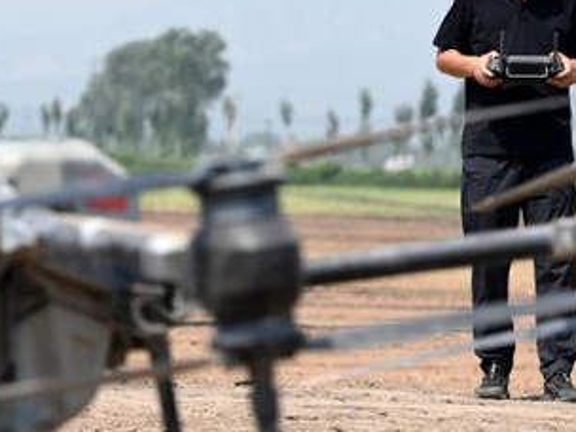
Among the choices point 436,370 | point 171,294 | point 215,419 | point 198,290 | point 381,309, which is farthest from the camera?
point 381,309

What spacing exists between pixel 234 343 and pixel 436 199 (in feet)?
198

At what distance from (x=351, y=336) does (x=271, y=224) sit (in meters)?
0.42

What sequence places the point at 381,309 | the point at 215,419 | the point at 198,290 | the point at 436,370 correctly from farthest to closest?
1. the point at 381,309
2. the point at 436,370
3. the point at 215,419
4. the point at 198,290

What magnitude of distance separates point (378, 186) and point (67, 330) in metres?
70.4

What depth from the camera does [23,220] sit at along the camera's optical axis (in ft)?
17.1

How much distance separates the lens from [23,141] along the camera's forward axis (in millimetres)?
5662

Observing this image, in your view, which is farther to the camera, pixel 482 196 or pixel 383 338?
pixel 482 196

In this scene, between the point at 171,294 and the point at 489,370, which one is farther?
the point at 489,370

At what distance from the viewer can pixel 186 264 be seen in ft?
16.6

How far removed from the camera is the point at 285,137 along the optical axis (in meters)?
5.67

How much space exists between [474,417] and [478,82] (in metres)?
1.75

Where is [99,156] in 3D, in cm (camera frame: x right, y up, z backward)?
(-48, 15, -587)

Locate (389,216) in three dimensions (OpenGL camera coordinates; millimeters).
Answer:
(2475, -23, -55663)

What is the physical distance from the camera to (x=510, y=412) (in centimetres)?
1100

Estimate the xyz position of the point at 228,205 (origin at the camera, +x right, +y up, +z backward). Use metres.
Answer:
(-0.13, 0.02, -4.94)

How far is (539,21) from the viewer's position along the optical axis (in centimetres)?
1155

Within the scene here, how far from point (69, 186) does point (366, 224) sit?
43698mm

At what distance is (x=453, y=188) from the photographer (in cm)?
7277

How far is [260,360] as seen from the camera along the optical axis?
5016 mm

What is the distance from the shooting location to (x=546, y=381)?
465 inches

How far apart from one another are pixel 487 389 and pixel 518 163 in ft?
3.92

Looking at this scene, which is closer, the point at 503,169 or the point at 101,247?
the point at 101,247
